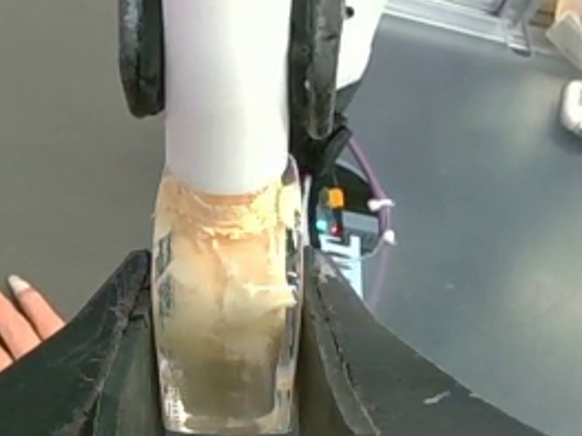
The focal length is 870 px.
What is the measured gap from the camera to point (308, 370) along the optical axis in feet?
0.37

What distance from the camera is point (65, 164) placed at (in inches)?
24.32

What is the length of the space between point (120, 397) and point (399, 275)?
568 millimetres

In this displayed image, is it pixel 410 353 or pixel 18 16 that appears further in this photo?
pixel 18 16

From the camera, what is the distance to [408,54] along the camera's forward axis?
0.81 metres

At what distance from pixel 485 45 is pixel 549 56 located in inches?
2.74

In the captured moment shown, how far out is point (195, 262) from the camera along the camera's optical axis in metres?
0.11

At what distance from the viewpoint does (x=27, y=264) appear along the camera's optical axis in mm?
562

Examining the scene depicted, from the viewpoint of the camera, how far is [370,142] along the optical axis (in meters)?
0.72

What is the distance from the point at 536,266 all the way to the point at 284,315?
610 millimetres

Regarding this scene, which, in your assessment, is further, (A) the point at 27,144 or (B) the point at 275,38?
(A) the point at 27,144

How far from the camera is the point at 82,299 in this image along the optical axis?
1.835 feet

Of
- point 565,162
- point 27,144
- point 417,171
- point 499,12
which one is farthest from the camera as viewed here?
point 499,12

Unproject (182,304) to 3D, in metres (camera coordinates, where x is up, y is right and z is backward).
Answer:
(-0.011, -0.014, -0.114)

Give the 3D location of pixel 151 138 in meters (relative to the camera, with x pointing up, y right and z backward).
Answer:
(0.061, -0.108, -0.657)

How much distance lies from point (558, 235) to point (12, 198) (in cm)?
43.2

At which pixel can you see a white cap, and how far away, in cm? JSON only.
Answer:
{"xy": [229, 49], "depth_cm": 9.6}

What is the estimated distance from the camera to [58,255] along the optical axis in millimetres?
572
